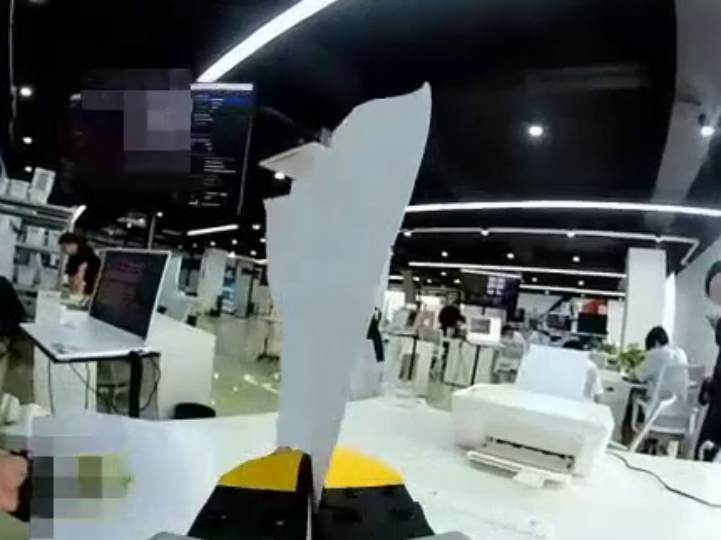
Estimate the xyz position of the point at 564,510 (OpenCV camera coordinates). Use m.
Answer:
(0.404, 0.429, 0.460)

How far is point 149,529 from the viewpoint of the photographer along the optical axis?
289 millimetres

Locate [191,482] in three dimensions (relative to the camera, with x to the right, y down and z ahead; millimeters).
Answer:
(-258, 339, 438)

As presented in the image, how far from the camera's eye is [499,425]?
761 mm

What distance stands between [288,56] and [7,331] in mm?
3891

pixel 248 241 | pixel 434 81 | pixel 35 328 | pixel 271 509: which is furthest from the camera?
pixel 248 241

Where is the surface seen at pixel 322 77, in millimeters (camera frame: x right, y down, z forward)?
(-263, -1581, 2576)

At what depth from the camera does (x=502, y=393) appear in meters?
0.85

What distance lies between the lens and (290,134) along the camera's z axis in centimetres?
330.2

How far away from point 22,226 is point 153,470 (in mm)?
4858

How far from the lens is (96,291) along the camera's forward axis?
84.8 centimetres

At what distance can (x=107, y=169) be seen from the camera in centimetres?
75.7

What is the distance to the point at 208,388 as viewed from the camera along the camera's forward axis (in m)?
2.13

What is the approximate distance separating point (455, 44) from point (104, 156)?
226.7 centimetres

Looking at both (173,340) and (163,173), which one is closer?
(163,173)

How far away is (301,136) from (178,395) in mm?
2556

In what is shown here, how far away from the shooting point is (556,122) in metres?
2.57

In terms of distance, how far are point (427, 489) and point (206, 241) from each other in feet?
17.46

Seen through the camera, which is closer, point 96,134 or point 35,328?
point 35,328

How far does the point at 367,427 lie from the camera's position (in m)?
0.90

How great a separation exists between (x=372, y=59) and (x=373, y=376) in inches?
87.68

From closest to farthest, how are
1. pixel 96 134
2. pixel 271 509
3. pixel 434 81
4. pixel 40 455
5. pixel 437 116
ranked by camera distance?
pixel 271 509 → pixel 40 455 → pixel 96 134 → pixel 434 81 → pixel 437 116

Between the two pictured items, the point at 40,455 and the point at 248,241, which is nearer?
the point at 40,455
